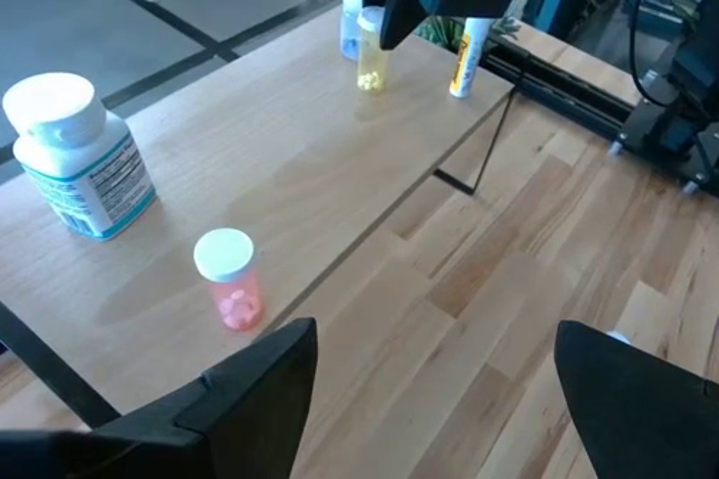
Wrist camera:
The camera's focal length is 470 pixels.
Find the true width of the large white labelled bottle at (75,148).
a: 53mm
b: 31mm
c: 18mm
a
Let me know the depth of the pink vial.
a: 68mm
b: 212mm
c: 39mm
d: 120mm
b
